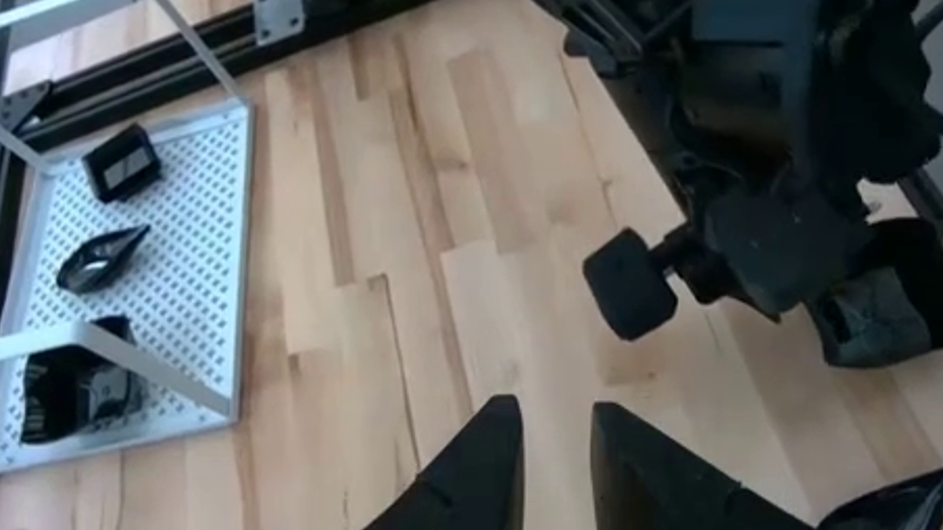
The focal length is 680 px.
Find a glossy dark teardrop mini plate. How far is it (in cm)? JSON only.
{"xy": [92, 266], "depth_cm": 57.9}
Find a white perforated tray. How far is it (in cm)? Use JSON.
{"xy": [176, 293], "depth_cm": 56.1}
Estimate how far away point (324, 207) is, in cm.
56.5
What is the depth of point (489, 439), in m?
0.089
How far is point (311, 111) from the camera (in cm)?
61.8
